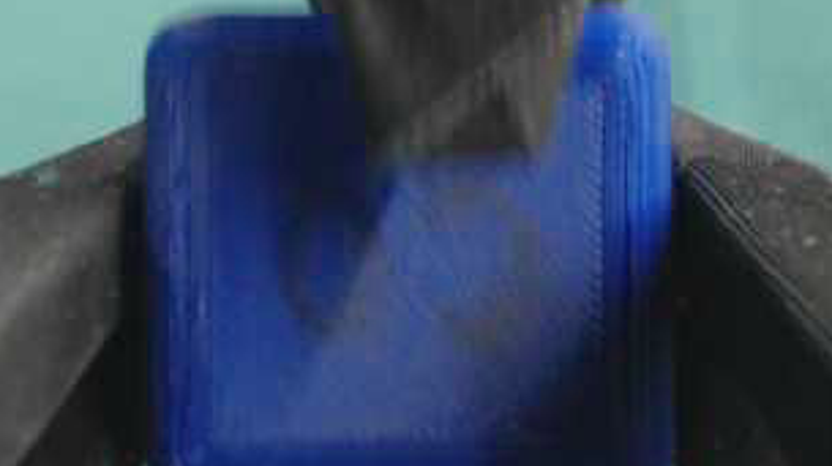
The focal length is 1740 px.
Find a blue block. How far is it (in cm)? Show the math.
Position in the image: (429, 333)
Opposite edges: (151, 258), (658, 258)
Apparent size = 658 - 151 = 507 px
Actual size ~ 4.3 cm
Distance from the camera = focal length * actual size / apparent size = 1740 * 4.3 / 507 = 14.8 cm
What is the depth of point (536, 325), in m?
0.145
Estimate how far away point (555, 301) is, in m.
0.146
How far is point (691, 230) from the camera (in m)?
0.142
